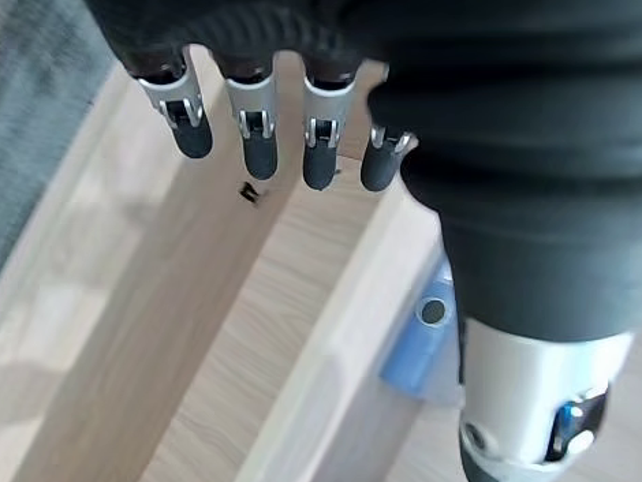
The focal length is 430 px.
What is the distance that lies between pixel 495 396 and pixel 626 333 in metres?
0.02

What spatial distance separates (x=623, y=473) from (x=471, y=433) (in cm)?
52.5

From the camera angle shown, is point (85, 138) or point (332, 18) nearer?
point (332, 18)

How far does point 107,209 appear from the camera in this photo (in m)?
0.56

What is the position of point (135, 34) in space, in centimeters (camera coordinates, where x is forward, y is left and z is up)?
(8.3, 3.5, 3.8)

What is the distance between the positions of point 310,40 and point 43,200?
58.0 cm

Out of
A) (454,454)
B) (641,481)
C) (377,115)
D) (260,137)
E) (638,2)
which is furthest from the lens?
(454,454)

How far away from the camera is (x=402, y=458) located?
21.87 inches

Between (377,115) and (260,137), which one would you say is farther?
(260,137)

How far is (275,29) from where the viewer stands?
0.07 metres

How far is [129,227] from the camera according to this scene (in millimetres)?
584

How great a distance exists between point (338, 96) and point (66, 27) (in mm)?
527

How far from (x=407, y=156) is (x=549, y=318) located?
34mm

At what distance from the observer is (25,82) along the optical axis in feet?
1.64

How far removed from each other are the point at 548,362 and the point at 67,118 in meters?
0.62

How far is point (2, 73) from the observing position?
0.48 meters

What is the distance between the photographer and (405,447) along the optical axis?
1.834 ft

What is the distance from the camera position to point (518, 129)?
5.4 cm

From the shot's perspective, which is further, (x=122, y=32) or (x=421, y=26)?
(x=122, y=32)

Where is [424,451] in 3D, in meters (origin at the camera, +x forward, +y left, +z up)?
(0.550, -0.137, -0.280)

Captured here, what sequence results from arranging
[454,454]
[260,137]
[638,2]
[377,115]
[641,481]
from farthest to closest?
[454,454]
[641,481]
[260,137]
[377,115]
[638,2]

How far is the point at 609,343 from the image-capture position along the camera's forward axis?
0.07m

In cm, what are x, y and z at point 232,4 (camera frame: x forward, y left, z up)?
(7.1, 1.4, 3.6)
